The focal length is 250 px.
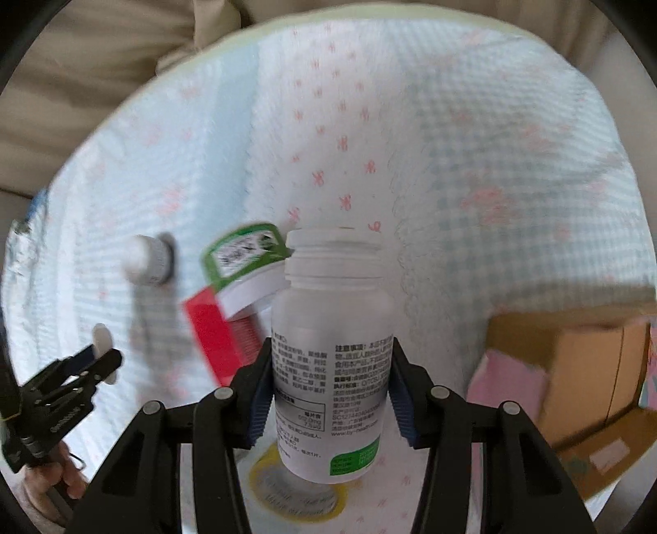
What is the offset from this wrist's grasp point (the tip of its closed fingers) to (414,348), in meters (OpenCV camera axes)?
(0.076, 0.024, 0.086)

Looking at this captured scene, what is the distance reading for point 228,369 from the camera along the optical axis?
0.21m

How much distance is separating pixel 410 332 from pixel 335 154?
189mm

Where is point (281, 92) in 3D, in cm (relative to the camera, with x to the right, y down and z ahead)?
(-6.1, -24.0, 25.0)

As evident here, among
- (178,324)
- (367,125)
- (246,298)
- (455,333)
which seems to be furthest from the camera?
(178,324)

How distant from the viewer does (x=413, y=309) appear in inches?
8.52

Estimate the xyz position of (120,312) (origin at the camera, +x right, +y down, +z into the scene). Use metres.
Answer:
(-0.316, 0.047, 0.283)

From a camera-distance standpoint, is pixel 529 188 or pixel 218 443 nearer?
pixel 218 443

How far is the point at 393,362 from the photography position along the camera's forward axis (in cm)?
10.0

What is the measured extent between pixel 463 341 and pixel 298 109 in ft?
1.01

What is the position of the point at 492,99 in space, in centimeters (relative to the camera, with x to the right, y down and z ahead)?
(20.2, -22.5, 20.0)

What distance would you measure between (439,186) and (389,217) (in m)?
0.06

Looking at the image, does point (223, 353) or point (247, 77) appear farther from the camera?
point (247, 77)

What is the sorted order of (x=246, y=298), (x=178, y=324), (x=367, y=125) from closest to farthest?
(x=246, y=298) < (x=367, y=125) < (x=178, y=324)

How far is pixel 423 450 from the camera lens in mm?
205

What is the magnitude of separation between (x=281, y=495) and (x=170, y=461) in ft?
0.90

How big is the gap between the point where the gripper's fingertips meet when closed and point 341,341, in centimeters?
5.0

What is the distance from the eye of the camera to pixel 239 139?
10.14 inches

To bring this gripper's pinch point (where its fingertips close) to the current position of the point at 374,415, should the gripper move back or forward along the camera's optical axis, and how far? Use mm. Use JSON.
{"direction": "back", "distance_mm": 39}

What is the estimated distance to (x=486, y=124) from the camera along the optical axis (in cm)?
20.3

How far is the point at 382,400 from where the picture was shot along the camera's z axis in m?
0.10

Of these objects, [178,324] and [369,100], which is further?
[178,324]

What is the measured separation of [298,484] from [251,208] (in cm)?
32.0

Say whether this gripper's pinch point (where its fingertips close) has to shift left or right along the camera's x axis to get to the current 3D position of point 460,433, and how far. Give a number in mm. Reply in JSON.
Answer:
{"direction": "right", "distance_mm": 37}

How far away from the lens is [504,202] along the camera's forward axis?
0.650ft

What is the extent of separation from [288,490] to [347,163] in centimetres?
37.8

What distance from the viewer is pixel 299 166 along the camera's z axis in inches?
9.51
